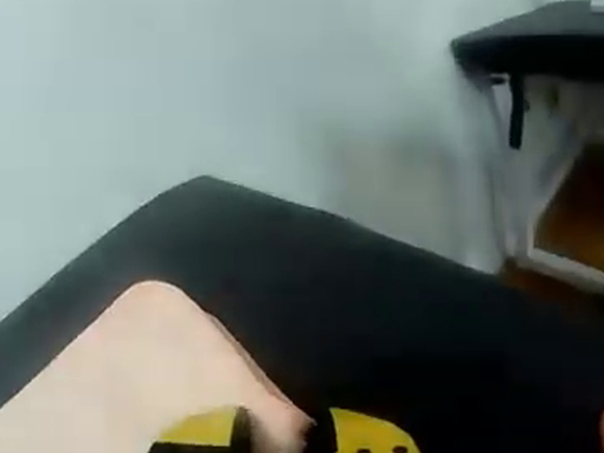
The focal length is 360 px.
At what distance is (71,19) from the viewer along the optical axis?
1.203 feet

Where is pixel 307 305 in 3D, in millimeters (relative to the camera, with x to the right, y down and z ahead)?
(3, 39, 173)

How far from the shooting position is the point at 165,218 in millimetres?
393

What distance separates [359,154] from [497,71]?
0.418m

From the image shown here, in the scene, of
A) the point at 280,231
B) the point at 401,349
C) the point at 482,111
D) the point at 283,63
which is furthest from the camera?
the point at 482,111

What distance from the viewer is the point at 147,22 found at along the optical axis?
426 mm

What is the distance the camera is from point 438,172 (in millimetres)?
804

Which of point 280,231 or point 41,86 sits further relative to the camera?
point 41,86

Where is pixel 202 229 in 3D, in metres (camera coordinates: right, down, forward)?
(-0.088, 0.003, 0.309)

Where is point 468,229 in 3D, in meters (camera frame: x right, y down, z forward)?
(0.474, 0.005, 0.936)

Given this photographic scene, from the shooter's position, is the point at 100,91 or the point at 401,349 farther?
the point at 100,91

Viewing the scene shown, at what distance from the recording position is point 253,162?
0.573 m

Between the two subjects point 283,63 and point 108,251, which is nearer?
point 108,251

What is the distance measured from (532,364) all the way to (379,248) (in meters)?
0.105

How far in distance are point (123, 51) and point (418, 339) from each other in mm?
516

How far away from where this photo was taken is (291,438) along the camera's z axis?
0.099 metres

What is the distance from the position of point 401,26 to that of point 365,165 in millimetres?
315

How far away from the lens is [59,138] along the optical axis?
1.343 feet

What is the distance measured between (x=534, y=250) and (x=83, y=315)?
1.135 m

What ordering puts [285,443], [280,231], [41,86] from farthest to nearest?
[41,86] > [280,231] > [285,443]

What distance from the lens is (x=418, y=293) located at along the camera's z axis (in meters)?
0.150

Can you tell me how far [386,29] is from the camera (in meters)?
0.624

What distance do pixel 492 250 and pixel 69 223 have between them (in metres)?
1.130
